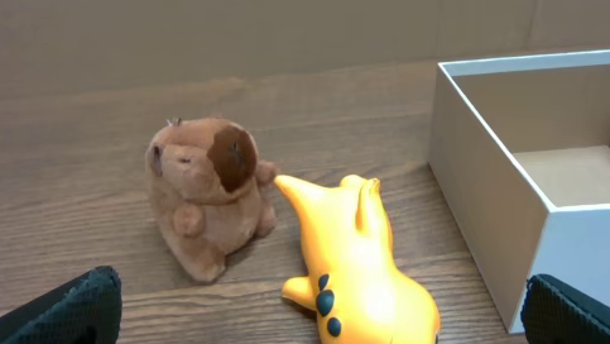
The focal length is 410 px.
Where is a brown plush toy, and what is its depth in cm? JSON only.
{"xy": [211, 177], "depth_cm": 25.9}
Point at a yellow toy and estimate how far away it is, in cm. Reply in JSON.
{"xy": [376, 307], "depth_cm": 20.0}
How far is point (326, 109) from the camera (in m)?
0.509
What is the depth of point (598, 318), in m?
0.072
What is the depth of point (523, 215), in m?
0.220
